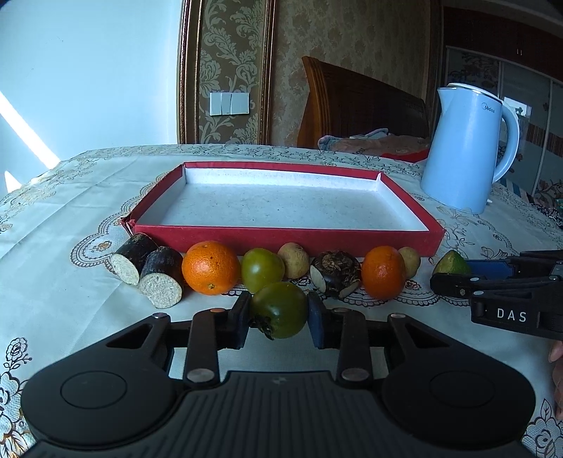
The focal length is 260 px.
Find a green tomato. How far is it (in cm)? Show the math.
Pixel: (263, 267)
Opposite edges: (241, 276), (280, 257)
Size in pixels = sqrt((280 - 241)^2 + (276 - 257)^2) = 43 px
Physical size ≈ 3.2 cm
Depth = focal length * physical size / size in pixels = 260 * 3.2 / 43 = 19.3 cm
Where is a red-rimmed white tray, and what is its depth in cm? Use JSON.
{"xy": [243, 205], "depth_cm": 32.8}
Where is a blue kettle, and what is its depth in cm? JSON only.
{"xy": [460, 174], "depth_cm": 37.7}
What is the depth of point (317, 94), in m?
1.10
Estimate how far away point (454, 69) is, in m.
2.34
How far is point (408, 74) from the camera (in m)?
1.81
